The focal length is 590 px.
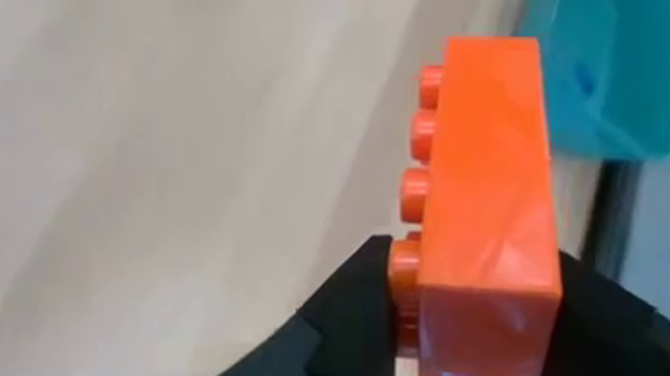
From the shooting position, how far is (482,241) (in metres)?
0.082

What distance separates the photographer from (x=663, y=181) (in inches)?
24.23

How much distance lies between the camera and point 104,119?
31.1 cm

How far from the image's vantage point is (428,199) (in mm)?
89

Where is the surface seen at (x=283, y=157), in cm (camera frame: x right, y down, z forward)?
(-3.0, -1.8, 36.3)

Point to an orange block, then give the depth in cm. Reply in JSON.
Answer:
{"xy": [486, 219], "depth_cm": 8.4}

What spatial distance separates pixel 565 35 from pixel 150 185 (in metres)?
0.383

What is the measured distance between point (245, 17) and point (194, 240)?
13.5 centimetres

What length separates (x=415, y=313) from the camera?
85 mm

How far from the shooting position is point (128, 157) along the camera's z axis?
31.6 centimetres

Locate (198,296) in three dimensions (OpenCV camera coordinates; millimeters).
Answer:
(-73, 59, 330)

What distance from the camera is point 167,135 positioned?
327 millimetres

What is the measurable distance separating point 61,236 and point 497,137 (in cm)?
25.8

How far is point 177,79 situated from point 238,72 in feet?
0.118

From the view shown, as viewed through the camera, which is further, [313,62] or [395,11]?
[395,11]

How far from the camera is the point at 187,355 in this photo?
0.325 metres

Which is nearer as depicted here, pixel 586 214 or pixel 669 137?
pixel 669 137

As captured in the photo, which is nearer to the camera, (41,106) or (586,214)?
(41,106)
